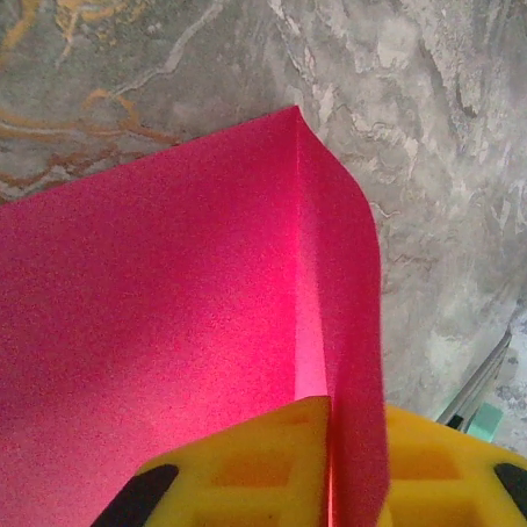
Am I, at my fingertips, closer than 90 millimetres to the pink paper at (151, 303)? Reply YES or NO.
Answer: YES
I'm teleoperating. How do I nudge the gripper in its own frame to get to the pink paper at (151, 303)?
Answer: left by 37 millimetres, then up by 22 millimetres, then forward by 9 millimetres
